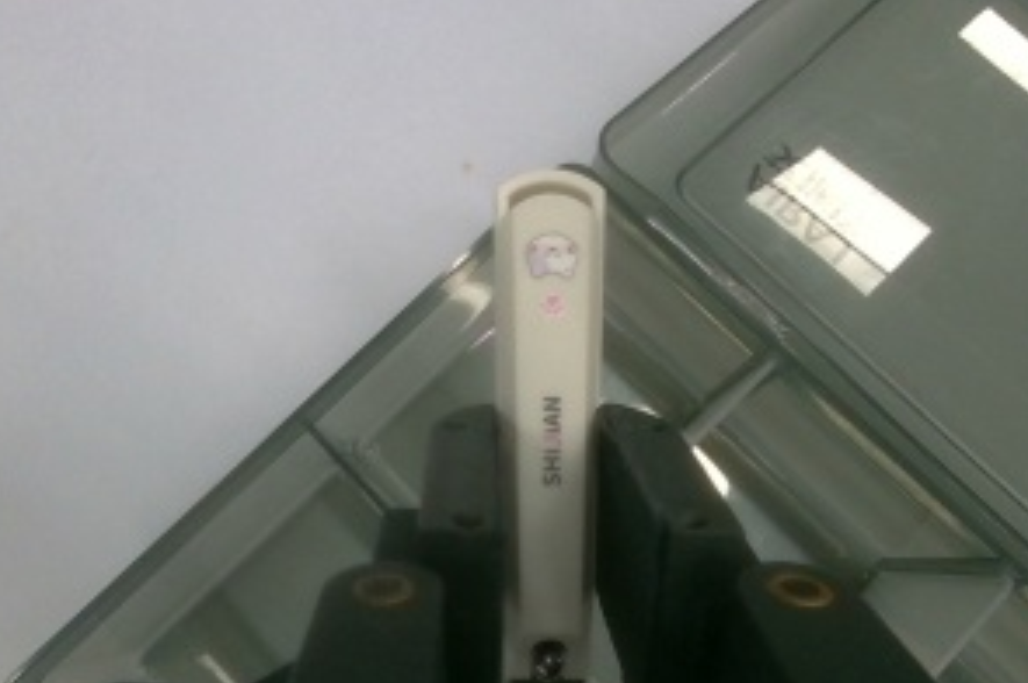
To fit around the slim white nail clipper, the fingers should spread 1 cm.
The longest visible dimension of the slim white nail clipper is 6 cm.
A straight line from the lid at (960, 294) to the slim white nail clipper at (548, 416) would be 13 cm long.
From the viewpoint of this photo, the lid is 17 cm away.
